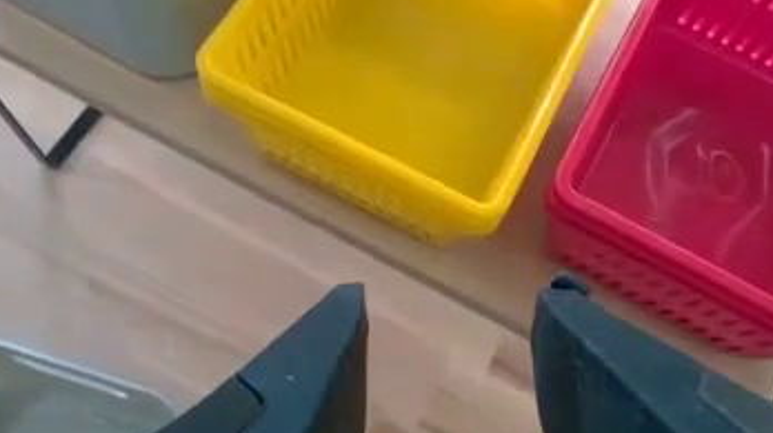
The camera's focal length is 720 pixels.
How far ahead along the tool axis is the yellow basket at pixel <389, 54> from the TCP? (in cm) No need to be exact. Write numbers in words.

twenty-three centimetres

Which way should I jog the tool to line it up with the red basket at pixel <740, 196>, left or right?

right

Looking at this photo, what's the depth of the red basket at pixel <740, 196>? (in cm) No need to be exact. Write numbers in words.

thirty centimetres

